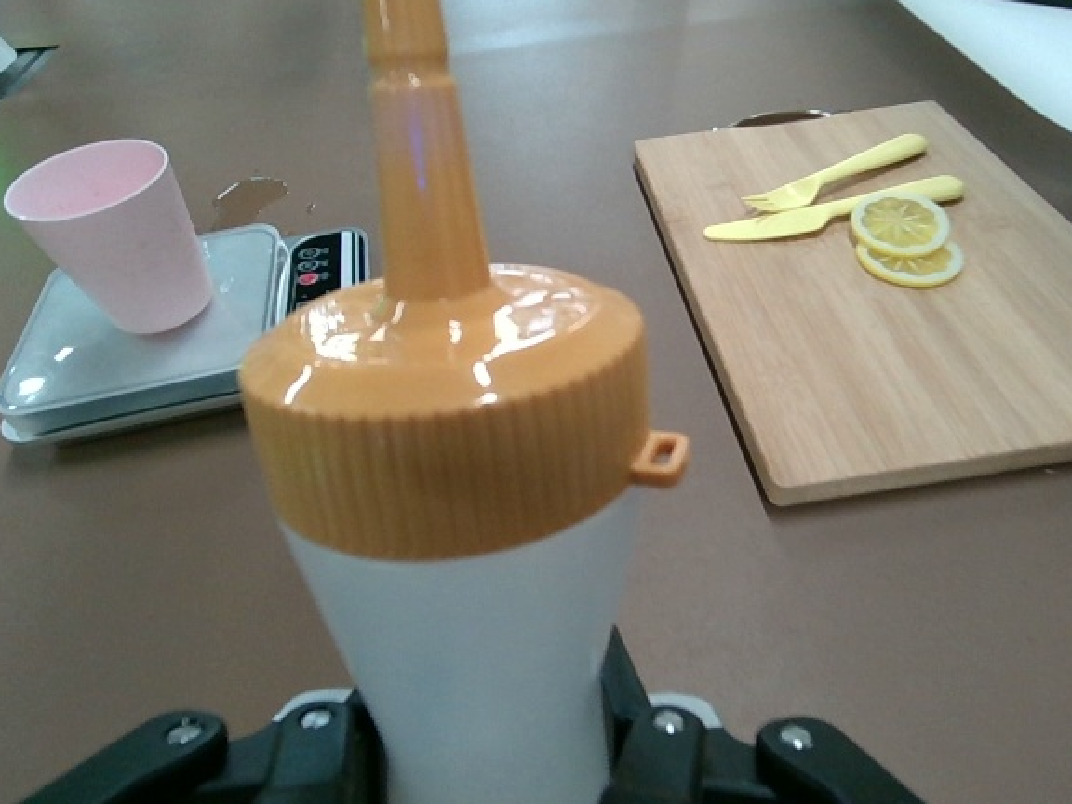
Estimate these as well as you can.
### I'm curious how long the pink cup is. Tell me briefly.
It's 10.0 cm long.

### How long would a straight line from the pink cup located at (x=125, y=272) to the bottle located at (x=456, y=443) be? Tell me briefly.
About 36.0 cm apart.

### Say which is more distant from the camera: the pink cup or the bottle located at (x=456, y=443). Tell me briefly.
Farther: the pink cup

